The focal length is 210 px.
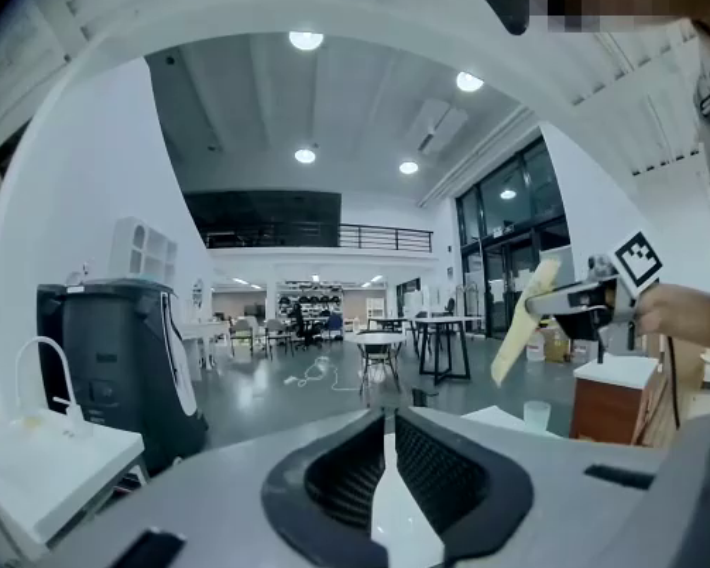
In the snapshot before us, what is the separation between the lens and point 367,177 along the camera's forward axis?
707.9cm

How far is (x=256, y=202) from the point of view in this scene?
7.120 m

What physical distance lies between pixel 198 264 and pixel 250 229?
3.630m

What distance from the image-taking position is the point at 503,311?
4.535 meters

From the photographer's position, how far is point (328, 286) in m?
6.746

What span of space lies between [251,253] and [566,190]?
768.0 centimetres

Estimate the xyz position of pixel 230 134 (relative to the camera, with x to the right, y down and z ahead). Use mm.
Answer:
(-3900, -4552, 5584)

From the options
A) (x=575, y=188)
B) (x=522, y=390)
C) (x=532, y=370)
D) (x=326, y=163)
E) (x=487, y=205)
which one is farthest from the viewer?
(x=326, y=163)

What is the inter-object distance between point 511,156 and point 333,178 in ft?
17.519

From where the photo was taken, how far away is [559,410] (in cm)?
112.1

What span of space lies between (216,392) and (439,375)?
2735 mm

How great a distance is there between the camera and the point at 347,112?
5.084 metres

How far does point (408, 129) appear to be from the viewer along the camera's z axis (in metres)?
5.363

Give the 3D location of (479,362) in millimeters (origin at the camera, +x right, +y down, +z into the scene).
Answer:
(1977, 1255, 2903)

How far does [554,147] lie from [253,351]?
25.977ft

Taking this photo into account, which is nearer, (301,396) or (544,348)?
(301,396)

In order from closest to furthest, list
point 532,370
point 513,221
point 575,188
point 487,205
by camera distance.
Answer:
point 532,370, point 575,188, point 513,221, point 487,205

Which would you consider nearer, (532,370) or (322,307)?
(532,370)

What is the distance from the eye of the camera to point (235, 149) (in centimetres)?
615.5

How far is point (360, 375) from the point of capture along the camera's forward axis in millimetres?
2811

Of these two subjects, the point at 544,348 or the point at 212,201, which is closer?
the point at 544,348

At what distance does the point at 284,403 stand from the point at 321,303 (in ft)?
15.281

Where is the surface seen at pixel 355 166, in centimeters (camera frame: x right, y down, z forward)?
(-8.8, -404.1, 693.3)
